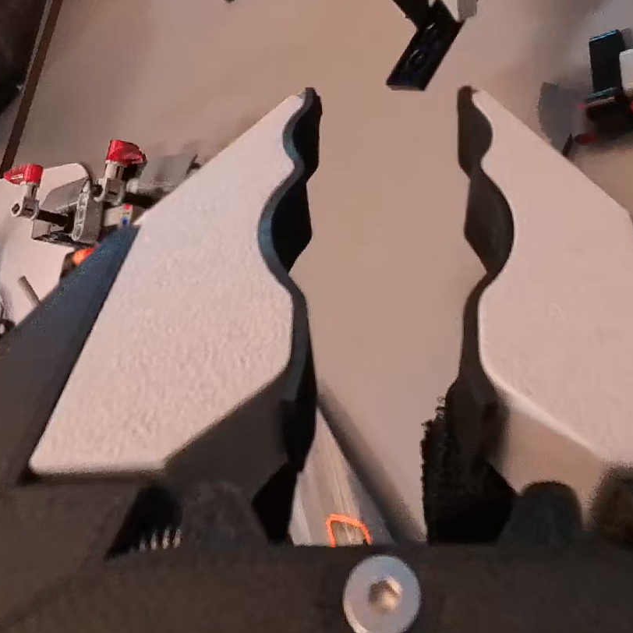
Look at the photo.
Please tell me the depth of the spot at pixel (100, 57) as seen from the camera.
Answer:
about 380 mm
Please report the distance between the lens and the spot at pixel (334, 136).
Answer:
about 231 mm
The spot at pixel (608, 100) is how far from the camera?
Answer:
about 143 mm
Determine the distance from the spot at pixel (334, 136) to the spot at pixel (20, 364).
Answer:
about 173 mm
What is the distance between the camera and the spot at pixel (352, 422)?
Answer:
about 209 mm
